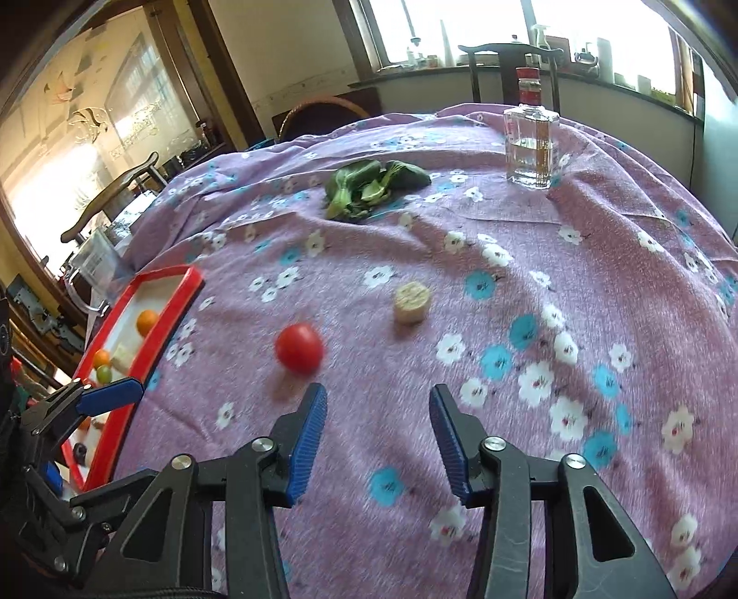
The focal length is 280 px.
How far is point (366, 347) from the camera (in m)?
0.19
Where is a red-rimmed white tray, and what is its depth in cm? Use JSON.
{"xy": [180, 290], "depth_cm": 26.3}
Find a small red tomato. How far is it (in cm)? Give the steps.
Pixel: (298, 346)
Edges: (282, 330), (318, 366)
Apparent size = √((318 - 282)² + (366 - 330)²) = 51 px
Physical size ≈ 3.4 cm
Distance from the camera = focal length · physical size / apparent size = 280 · 3.4 / 51 = 18.7 cm
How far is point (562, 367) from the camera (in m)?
0.14
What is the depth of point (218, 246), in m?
0.36
